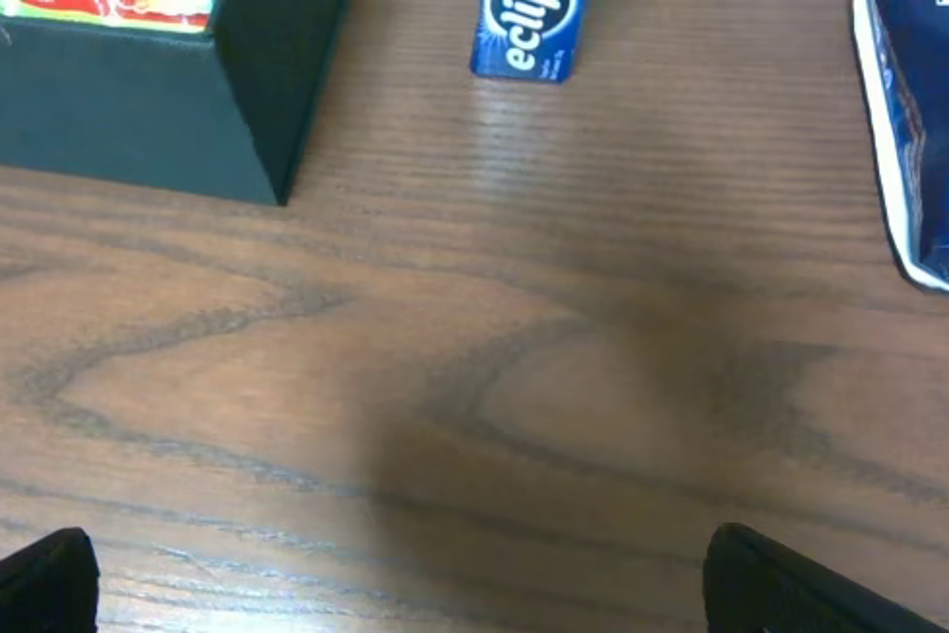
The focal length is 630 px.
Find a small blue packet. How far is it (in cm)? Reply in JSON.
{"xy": [545, 28], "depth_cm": 22.2}
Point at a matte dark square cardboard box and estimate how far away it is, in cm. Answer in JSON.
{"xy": [146, 107], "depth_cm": 18.9}
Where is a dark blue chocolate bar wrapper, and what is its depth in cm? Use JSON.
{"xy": [932, 76], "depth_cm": 21.2}
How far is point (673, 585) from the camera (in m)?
0.179
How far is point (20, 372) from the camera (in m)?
0.214
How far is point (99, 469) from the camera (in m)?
0.201
